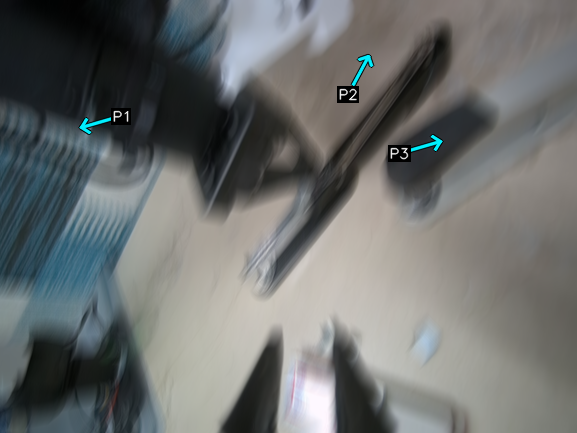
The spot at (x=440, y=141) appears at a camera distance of 0.14 m.
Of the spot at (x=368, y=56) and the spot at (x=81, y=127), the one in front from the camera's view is the spot at (x=81, y=127).
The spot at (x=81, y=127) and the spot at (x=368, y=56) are 0.29 m apart.
